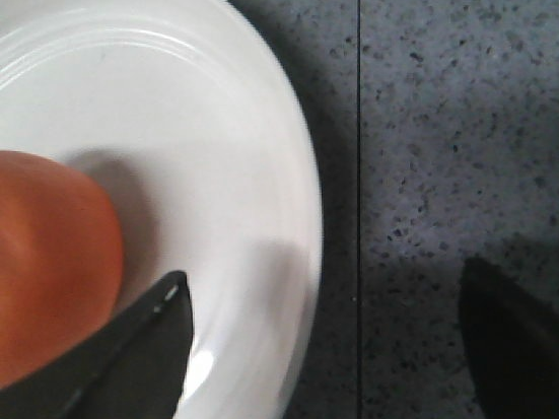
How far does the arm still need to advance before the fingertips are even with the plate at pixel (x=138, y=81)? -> roughly 8.6 cm
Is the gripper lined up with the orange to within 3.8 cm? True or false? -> false
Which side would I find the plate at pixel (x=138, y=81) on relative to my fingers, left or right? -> left
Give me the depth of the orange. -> roughly 13.4 cm
